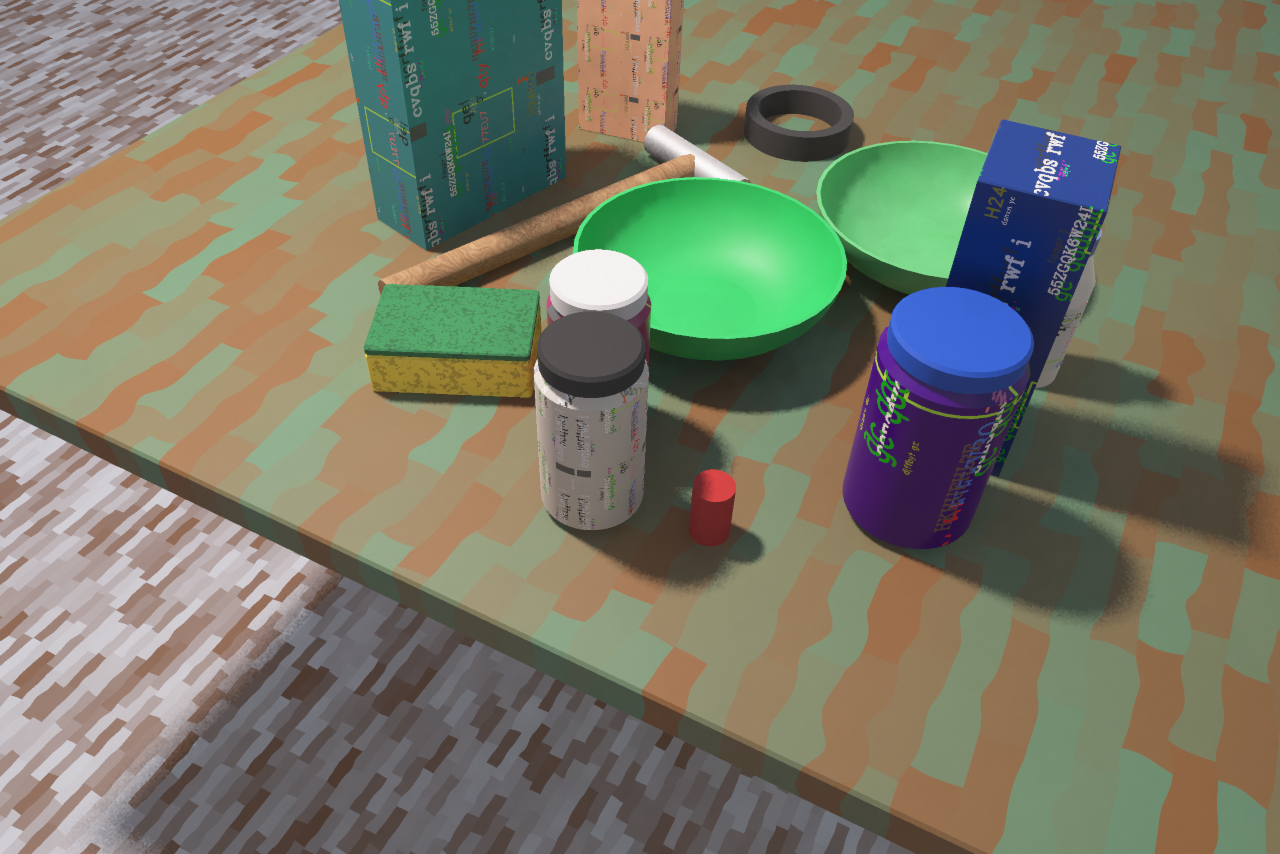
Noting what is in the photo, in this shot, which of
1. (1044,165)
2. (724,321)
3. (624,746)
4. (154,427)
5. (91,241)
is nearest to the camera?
(1044,165)

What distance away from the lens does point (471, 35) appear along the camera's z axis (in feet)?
2.396

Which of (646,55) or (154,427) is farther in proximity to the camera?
(646,55)

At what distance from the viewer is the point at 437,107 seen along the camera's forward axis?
2.429 ft

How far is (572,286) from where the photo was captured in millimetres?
584

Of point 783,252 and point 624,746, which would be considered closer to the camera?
point 783,252

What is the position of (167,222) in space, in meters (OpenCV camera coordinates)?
(-0.379, -0.164, 0.823)

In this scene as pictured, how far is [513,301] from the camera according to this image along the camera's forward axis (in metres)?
0.702

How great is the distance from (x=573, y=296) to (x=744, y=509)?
0.167 metres

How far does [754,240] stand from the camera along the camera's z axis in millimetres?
793

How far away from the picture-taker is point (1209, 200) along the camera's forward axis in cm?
89.1

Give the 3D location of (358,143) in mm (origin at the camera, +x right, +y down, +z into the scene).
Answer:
(-251, -253, 917)

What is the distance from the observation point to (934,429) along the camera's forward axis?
21.06 inches

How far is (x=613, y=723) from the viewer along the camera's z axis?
1255 millimetres

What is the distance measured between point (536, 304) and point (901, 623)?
1.040 ft

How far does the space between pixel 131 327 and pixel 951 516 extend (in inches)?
22.51

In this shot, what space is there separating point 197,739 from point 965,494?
102.0 cm
